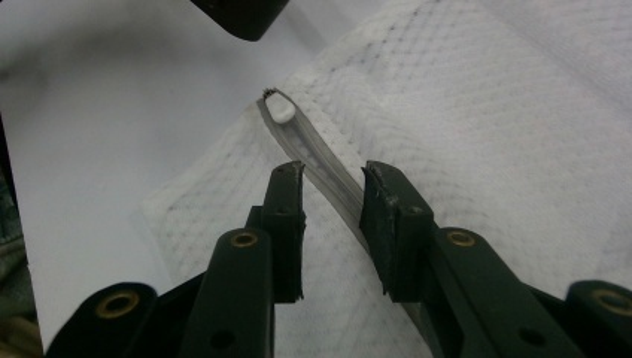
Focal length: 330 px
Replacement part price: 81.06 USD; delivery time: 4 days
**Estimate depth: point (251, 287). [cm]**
5.8cm

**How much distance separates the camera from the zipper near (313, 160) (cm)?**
14.6cm

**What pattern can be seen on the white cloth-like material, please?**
A crisscross diamond pattern

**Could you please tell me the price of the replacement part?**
81.06 USD

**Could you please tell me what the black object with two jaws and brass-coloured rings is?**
It is a robotic gripper.

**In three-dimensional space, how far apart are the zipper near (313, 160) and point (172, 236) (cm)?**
7.6cm

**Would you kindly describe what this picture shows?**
A black two-jawed gripper is positioned over a long grey strip with a white piece near its end, lying on white textured material on a pale surface.

